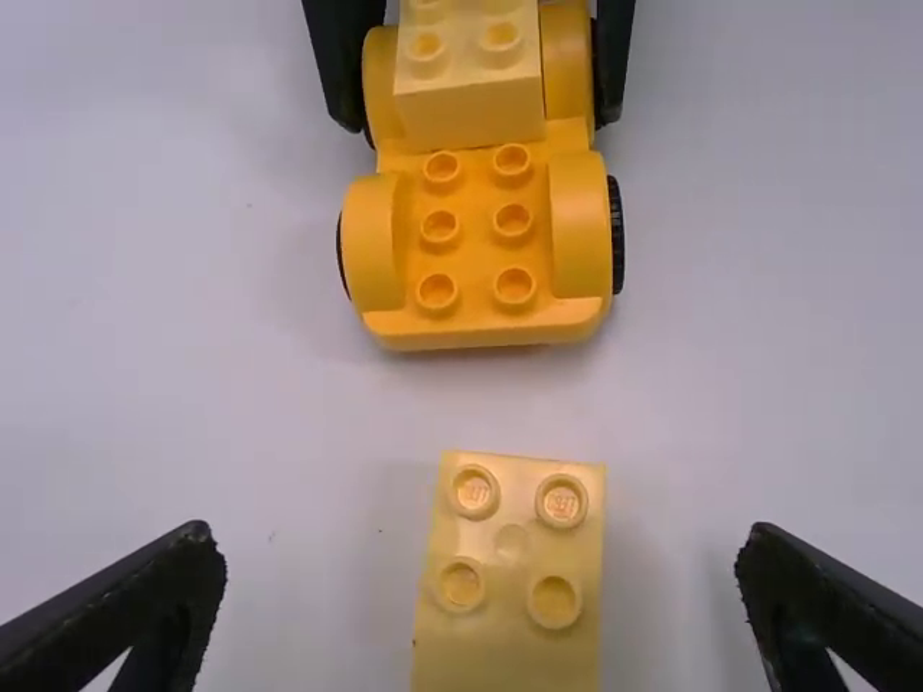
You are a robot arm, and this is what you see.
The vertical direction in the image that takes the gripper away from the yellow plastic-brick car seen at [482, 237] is down.
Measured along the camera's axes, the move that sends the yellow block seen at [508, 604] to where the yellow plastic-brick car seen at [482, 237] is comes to 0.4 centimetres left, 6.9 centimetres up and 2.7 centimetres forward.
